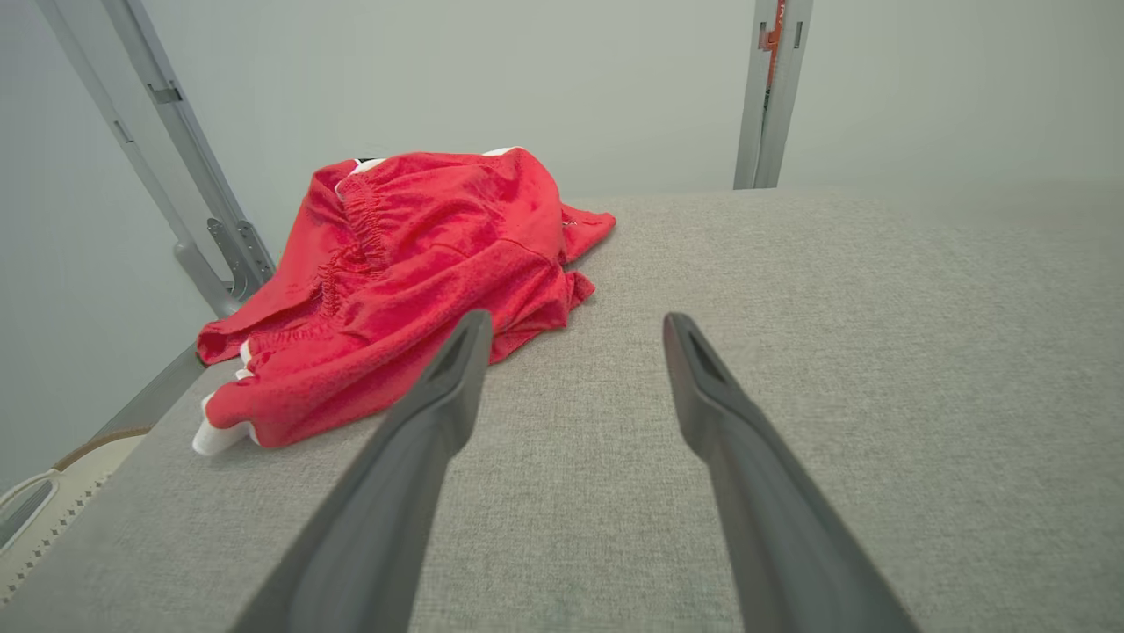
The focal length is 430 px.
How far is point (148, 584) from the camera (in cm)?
17.9
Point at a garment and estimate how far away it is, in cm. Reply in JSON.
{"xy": [412, 272], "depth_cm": 23.9}
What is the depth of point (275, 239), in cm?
91.2
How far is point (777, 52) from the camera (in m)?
0.625
